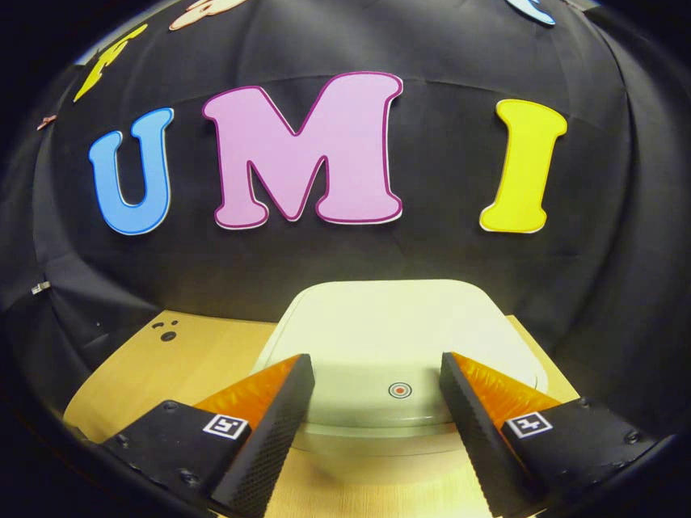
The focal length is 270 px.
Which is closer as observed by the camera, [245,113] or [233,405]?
[233,405]

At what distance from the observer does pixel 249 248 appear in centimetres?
49.9

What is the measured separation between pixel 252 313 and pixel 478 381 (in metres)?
0.617

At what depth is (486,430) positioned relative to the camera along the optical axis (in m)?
0.062

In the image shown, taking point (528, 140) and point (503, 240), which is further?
point (503, 240)

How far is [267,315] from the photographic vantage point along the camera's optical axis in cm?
62.5

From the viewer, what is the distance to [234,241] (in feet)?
1.611

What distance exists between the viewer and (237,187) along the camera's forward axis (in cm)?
42.5

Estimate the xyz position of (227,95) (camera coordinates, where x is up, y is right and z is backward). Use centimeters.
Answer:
(31.8, -21.9, -33.4)

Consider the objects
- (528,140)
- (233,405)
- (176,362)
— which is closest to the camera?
(233,405)

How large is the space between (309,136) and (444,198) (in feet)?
0.839

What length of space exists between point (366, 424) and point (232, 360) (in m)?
0.532

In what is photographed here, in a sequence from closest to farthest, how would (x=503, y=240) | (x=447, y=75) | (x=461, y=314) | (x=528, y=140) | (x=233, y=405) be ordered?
1. (x=233, y=405)
2. (x=461, y=314)
3. (x=447, y=75)
4. (x=528, y=140)
5. (x=503, y=240)

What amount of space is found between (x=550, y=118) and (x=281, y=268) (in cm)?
63.0

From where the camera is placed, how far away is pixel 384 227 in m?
0.450

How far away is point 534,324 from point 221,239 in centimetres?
81.1

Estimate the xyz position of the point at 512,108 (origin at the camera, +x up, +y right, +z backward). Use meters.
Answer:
(0.294, 0.275, -0.303)

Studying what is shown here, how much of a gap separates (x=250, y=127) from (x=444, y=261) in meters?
0.453

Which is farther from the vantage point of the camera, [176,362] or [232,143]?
[176,362]

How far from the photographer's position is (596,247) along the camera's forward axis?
16.26 inches

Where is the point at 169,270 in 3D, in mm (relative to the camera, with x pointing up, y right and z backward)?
(-34, -457, -559)

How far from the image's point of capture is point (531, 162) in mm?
350

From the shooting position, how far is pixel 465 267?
483mm
